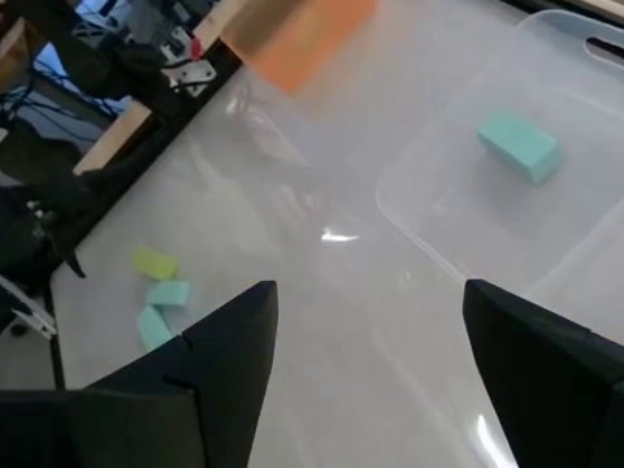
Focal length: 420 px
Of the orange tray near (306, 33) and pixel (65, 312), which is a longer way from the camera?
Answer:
Farther: pixel (65, 312)
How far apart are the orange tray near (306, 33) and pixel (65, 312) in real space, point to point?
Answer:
Best guess: 54.9 centimeters.
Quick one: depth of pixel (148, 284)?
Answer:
Depth: 58.5 centimeters.
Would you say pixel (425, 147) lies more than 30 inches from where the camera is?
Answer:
No
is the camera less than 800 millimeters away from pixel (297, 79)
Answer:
Yes
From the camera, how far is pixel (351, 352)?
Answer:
Close to 38.4 centimeters.
